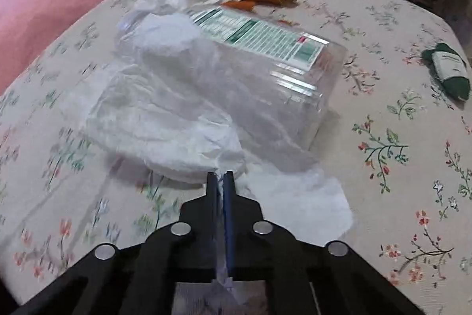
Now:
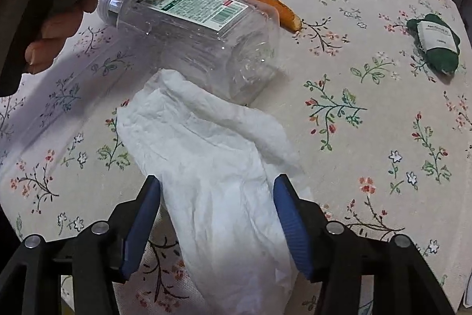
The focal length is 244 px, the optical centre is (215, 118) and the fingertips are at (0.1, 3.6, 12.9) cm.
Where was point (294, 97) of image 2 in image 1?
[347, 143]
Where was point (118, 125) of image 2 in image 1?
[154, 190]
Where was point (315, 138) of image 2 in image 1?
[374, 182]
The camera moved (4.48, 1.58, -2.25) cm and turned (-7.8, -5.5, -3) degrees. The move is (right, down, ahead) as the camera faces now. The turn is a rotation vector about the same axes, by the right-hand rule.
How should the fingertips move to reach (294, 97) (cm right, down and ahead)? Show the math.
Same point in image 1: (347, 143)
Lens distortion: too large to triangulate
Estimated depth ≈ 15.3 cm
Right of the camera ≈ 5.1 cm
Down from the camera ≈ -1.4 cm
From the fingertips = (right, down, depth) - fingertips = (5.1, -1.4, 15.3) - (0.1, 3.6, 12.9) = (5.0, -5.0, 2.4) cm
Between the fingers? no
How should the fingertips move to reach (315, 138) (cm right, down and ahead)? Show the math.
Same point in image 1: (374, 182)
Lens distortion: too large to triangulate
Estimated depth ≈ 13.7 cm
Right of the camera ≈ 5.9 cm
Down from the camera ≈ 1.2 cm
From the fingertips = (right, down, depth) - fingertips = (5.9, 1.2, 13.7) - (0.1, 3.6, 12.9) = (5.8, -2.4, 0.8) cm
Between the fingers? no
